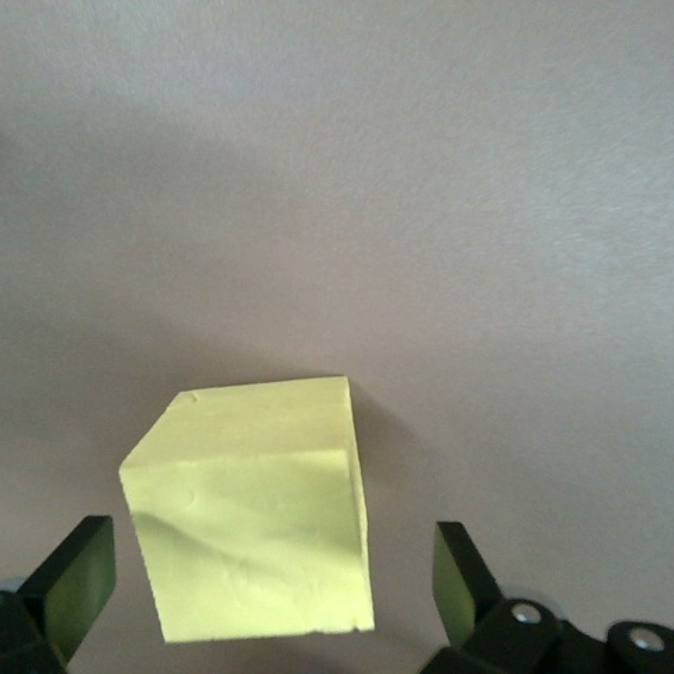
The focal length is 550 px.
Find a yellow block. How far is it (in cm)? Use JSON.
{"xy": [243, 490], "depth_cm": 14.5}
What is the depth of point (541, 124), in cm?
16.7
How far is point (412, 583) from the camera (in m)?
0.216
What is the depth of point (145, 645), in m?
0.237
